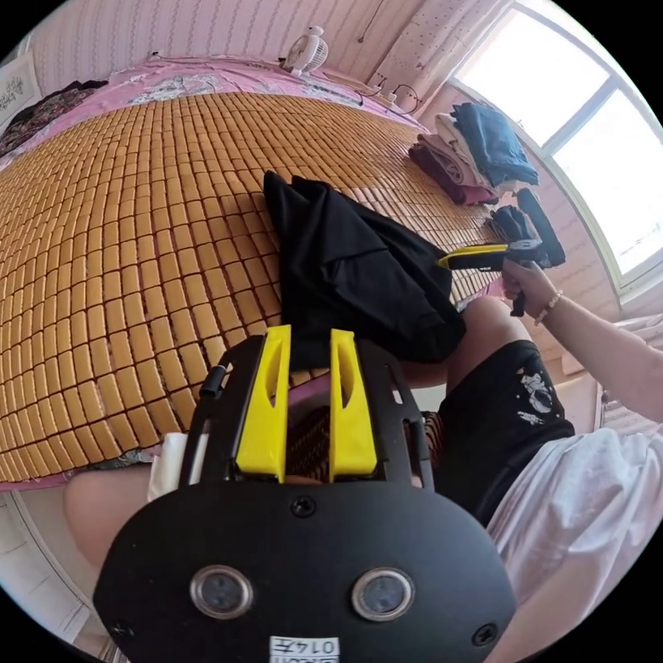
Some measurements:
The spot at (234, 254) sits 242 millimetres from the camera.
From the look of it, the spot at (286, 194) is 277 millimetres from the camera.
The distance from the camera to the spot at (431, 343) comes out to 298 millimetres.
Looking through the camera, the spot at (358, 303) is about 265 millimetres away.
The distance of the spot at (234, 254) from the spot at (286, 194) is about 117 millimetres.
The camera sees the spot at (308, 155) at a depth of 378 millimetres.
